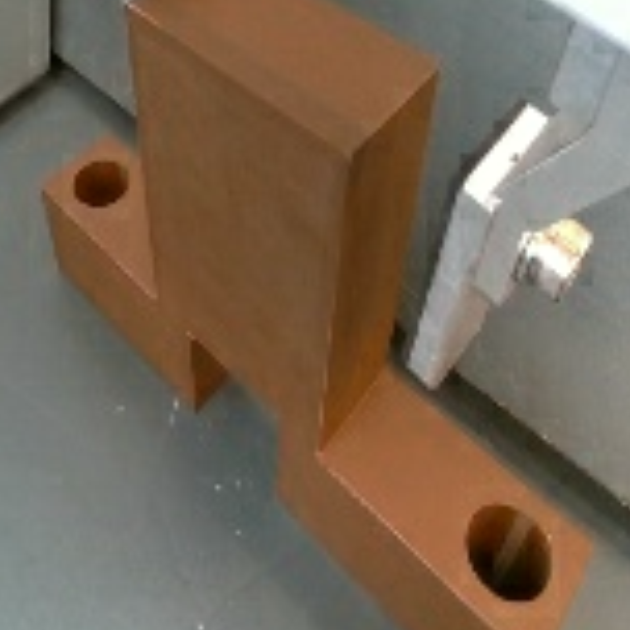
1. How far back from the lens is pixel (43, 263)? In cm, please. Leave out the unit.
23.2
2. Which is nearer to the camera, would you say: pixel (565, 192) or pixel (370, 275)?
pixel (565, 192)
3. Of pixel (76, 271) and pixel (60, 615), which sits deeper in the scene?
pixel (76, 271)
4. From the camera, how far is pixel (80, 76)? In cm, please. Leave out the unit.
29.2
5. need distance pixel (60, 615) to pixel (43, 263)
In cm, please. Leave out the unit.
10.4
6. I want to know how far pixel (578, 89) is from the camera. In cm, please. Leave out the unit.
10.3
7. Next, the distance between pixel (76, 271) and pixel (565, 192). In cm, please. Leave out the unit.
16.6
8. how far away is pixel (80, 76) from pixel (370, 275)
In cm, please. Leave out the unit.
20.5
